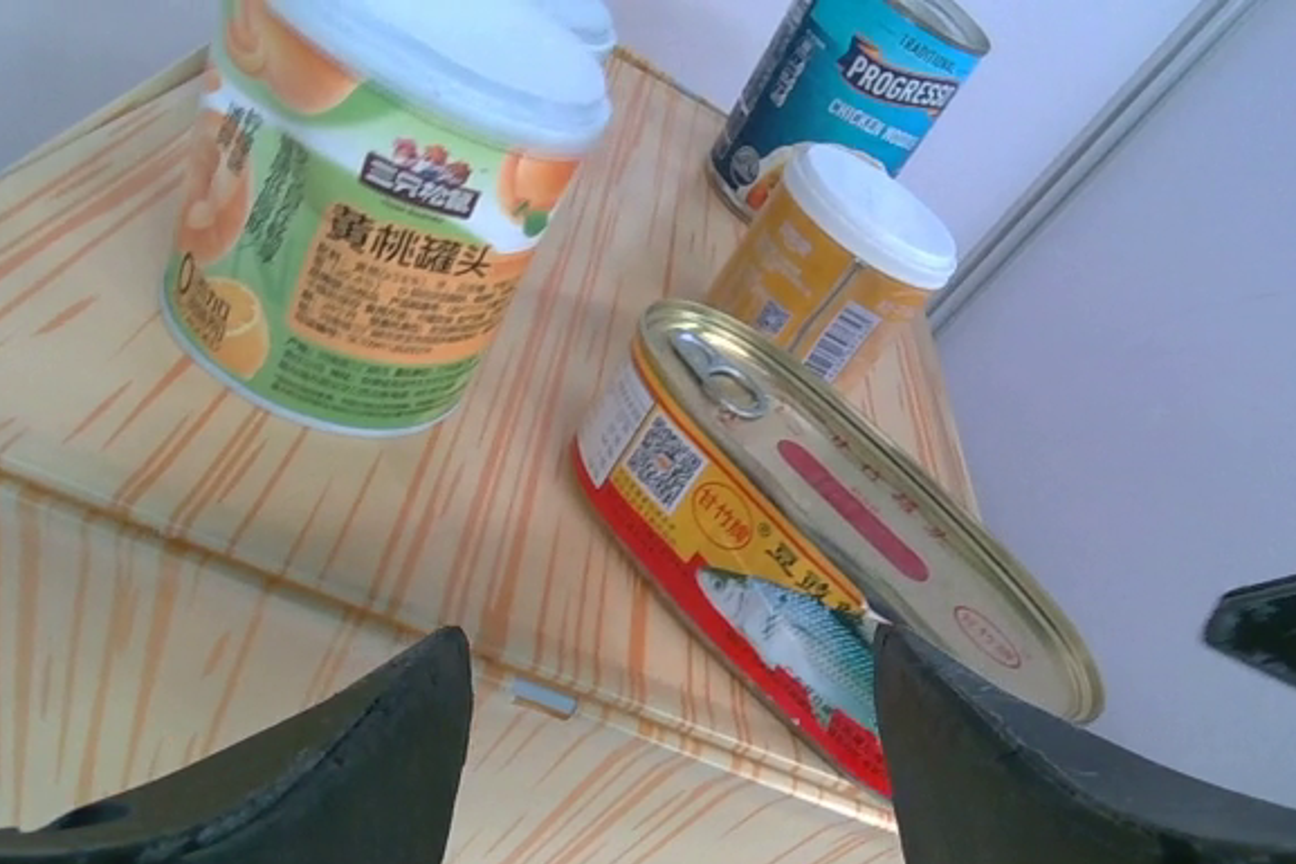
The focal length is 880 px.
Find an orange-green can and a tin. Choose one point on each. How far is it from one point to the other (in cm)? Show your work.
Orange-green can: at (843, 256), depth ~ 27.3 cm
Tin: at (778, 521), depth ~ 19.1 cm
Difference in the image plane ~ 9.0 cm
Depth difference = 27.3 - 19.1 = 8.2 cm
Distance = sqrt(difference in the image plane**2 + depth difference**2) = sqrt(9.0**2 + 8.2**2) = 12.2 cm
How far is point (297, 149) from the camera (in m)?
0.161
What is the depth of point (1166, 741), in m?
0.788
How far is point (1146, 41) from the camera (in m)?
0.769
